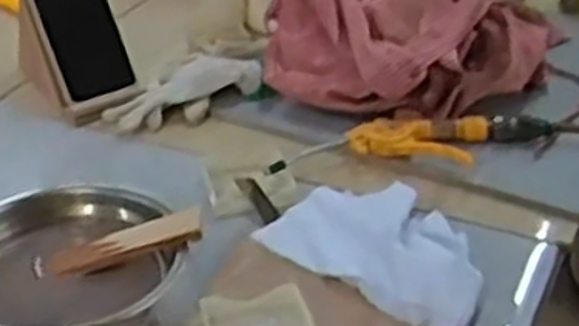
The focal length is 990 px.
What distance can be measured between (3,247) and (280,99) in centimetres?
36.5

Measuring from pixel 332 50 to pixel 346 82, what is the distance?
3.9cm

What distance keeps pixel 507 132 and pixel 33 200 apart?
1.479 ft

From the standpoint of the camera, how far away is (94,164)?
96.2 cm

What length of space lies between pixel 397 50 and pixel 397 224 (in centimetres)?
23.6

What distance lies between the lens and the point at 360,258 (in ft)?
2.566

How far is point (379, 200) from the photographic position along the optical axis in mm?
845

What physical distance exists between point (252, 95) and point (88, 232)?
0.314 m

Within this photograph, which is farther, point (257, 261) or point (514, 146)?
point (514, 146)

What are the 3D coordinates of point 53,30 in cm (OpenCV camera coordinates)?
(-24.4, -13.7, 102.5)

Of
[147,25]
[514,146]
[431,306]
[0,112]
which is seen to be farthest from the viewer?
[147,25]

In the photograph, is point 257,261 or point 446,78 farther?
point 446,78

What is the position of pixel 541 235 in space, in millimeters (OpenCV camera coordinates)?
(219, 63, 867)

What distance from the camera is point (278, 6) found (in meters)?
1.056

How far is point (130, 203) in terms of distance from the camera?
2.557 feet

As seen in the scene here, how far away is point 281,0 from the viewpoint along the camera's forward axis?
1.052m

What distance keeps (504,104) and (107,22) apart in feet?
1.407

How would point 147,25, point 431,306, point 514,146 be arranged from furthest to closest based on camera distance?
point 147,25, point 514,146, point 431,306

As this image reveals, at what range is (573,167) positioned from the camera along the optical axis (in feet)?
2.991

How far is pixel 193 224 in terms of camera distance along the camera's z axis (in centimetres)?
73.6

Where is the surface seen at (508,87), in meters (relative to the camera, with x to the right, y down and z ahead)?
(0.228, -0.079, 1.031)

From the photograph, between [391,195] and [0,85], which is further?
[0,85]

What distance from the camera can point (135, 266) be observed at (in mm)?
764
